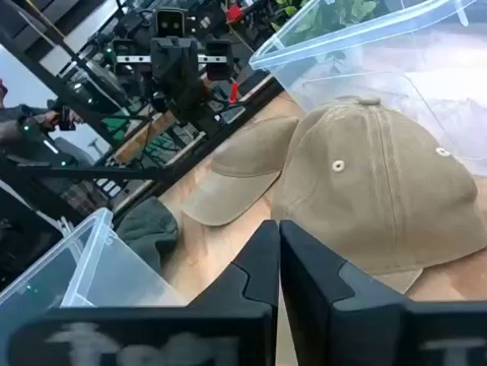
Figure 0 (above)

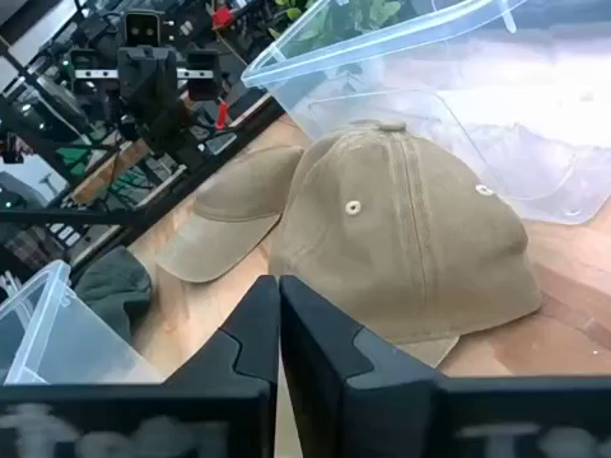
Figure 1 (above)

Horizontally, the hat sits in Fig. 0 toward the right.
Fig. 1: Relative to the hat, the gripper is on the left.
